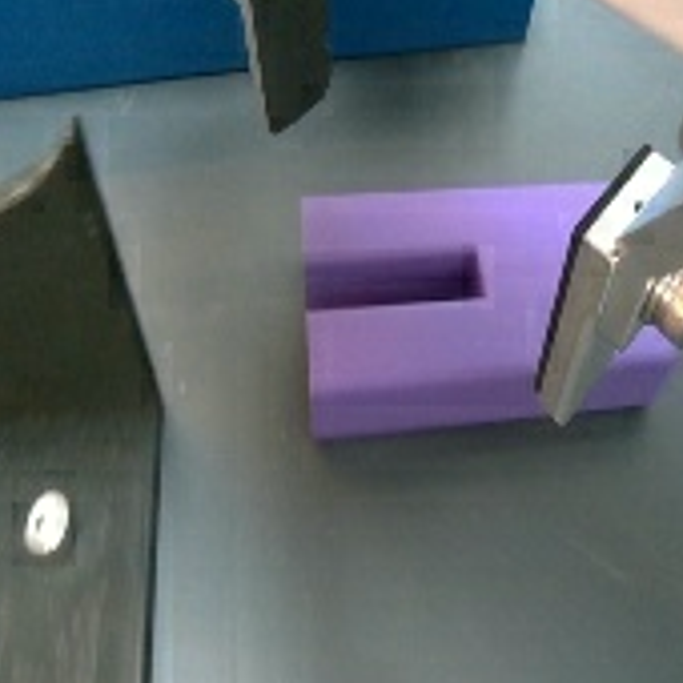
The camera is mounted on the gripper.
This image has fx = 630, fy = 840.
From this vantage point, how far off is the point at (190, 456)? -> Approximately 17.2 cm.
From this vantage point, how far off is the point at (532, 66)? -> Approximately 25.1 cm.
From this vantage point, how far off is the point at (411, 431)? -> Approximately 17.6 cm.
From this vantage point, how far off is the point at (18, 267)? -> Approximately 13.4 cm.
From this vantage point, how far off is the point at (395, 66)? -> Approximately 24.9 cm.
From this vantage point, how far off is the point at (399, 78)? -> Approximately 24.5 cm.
